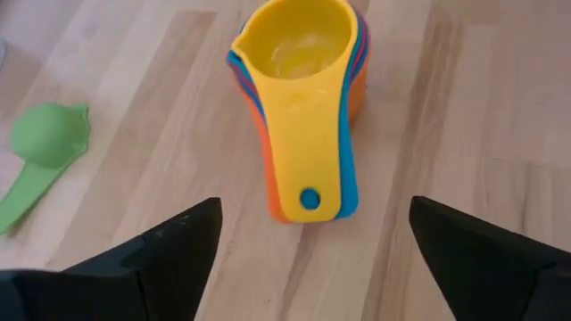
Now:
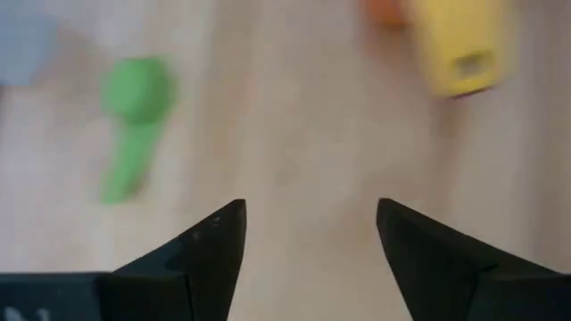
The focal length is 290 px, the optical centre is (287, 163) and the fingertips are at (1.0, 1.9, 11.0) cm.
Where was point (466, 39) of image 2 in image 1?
[306, 175]
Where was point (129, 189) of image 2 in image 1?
[12, 231]
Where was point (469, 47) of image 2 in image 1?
[308, 183]
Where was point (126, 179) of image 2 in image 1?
[11, 219]
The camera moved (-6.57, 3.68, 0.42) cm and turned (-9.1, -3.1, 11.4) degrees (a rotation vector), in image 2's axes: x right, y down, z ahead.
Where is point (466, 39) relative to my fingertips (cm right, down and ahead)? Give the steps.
Match in image 1: (306, 175)
Lens distortion: small
Corrected for the turn = (306, 175) rotated by (9.1, 3.1, -11.4) degrees = (319, 123)
Shift in x = 319 − 466 = -147 px
Pixels from centre = 319 − 287 = 32 px
Depth = (focal length × move right − pixels from centre × move ahead) / shift = (290 × (-6.57) − 32 × 0.42) / (-147) = (-1905.3 − 13.44) / (-147) = -1918.74 / (-147) = 13.1 cm
Right of the camera ≈ 8.2 cm
Down from the camera ≈ -5.7 cm
Offset = (right, down, depth) − fingertips = (8.2, -5.7, 13.1) − (1.0, 1.9, 11.0) = (7.2, -7.6, 2.1) cm
Would the fingertips close on that exact spot? no
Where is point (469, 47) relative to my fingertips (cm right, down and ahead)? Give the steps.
Match in image 1: (308, 183)
Lens distortion: small
Corrected for the turn = (308, 183) rotated by (9.1, 3.1, -11.4) degrees = (323, 131)
Shift in x = 323 − 469 = -146 px
Pixels from centre = 323 − 287 = 36 px
Depth = (focal length × move right − pixels from centre × move ahead) / shift = (290 × (-6.57) − 36 × 0.42) / (-146) = (-1905.3 − 15.12) / (-146) = -1920.42 / (-146) = 13.2 cm
Right of the camera = (x − centre x) × depth / focal length = (469 − 287) × 13.2 / 290 = 8.3 cm
Down from the camera = (y − centre y) × depth / focal length = (47 − 163) × 13.2 / 290 = -5.3 cm
Offset = (right, down, depth) − fingertips = (8.3, -5.3, 13.2) − (1.0, 1.9, 11.0) = (7.3, -7.2, 2.2) cm
Would the fingertips close on that exact spot? no
